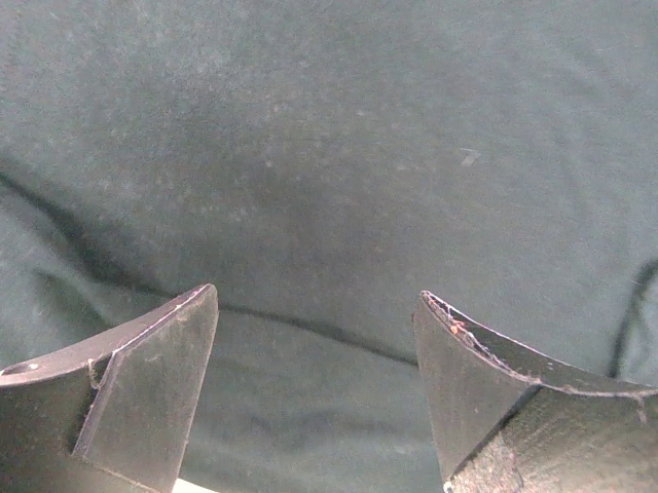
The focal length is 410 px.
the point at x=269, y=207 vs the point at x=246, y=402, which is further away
point at x=246, y=402
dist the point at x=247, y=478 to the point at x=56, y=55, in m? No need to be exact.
0.22
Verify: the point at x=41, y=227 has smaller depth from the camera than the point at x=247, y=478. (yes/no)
yes
